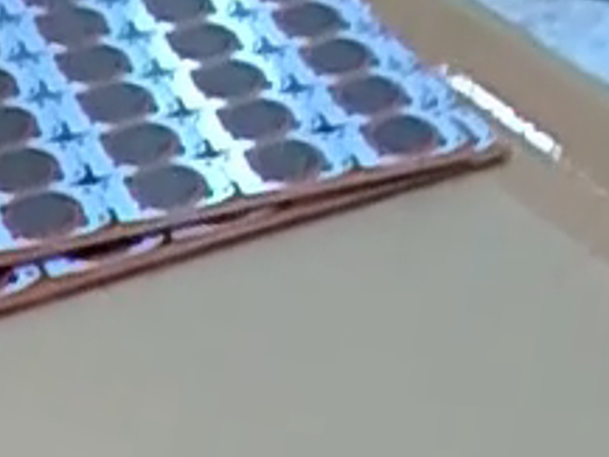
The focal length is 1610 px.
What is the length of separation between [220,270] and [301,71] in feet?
0.247

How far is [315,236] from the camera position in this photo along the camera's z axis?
37.2cm

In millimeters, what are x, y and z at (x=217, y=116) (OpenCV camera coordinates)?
(-21, -27, 393)

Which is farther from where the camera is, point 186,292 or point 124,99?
point 124,99

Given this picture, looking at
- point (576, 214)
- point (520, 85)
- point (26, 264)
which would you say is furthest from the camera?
point (520, 85)

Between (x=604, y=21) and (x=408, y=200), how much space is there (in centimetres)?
11.7

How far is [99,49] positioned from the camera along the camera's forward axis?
41.3 centimetres

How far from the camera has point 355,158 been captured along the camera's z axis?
388 mm

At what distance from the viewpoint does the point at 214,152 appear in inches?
15.08

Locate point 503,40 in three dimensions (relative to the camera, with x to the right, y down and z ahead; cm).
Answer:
(5.5, -5.2, 45.6)

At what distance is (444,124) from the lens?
1.305ft

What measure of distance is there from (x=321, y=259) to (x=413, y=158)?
0.040m

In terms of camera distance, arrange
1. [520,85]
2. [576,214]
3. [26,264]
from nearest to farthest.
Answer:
[26,264] → [576,214] → [520,85]

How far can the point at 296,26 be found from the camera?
426 millimetres

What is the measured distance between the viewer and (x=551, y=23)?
0.465 m

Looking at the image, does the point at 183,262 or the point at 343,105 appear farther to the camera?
the point at 343,105

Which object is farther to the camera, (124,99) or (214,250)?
(124,99)

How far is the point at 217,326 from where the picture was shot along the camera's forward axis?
1.141 feet

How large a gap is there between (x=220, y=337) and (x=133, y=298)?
0.023 metres

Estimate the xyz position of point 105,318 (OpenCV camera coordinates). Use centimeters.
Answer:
(-4.3, 2.0, 34.7)

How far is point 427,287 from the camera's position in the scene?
0.367 meters

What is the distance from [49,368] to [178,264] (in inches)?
1.63

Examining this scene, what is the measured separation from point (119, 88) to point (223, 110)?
0.093ft
